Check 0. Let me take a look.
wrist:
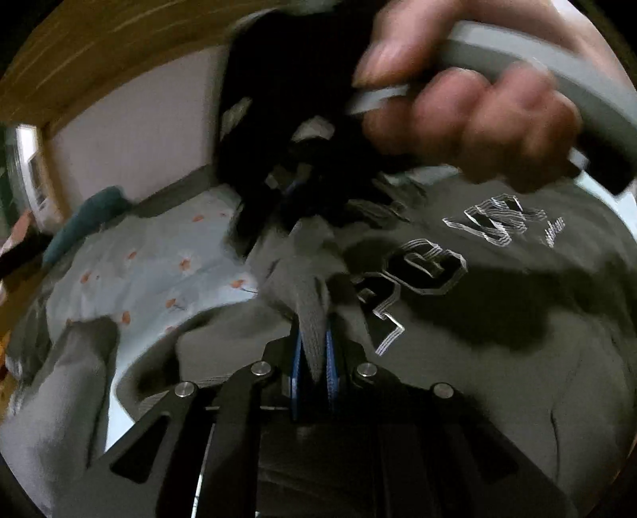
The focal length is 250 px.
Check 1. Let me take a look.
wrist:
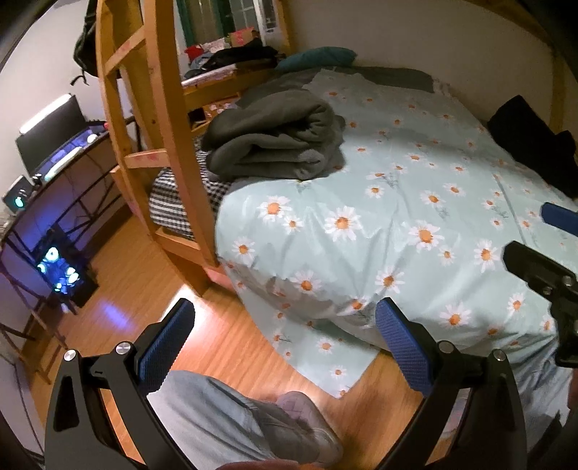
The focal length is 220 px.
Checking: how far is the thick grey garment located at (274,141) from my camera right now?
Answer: About 15.6 in.
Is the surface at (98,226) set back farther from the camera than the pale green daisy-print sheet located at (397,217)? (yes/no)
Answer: Yes
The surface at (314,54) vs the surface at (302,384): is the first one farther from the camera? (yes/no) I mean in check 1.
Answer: Yes
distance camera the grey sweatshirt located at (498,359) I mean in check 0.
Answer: Somewhere near 5.6 in.
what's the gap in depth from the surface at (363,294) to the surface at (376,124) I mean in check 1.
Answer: The surface at (376,124) is farther by 12.2 in.
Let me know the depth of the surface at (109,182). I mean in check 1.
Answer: That's 55.0 in.
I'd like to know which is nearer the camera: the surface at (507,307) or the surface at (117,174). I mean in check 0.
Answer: Looks like the surface at (507,307).
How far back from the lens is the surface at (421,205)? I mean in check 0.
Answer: About 16.2 in from the camera.
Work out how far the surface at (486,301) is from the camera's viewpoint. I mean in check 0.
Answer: Close to 7.5 in.
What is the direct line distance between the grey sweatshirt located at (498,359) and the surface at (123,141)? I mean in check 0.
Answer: Around 54.2 in.
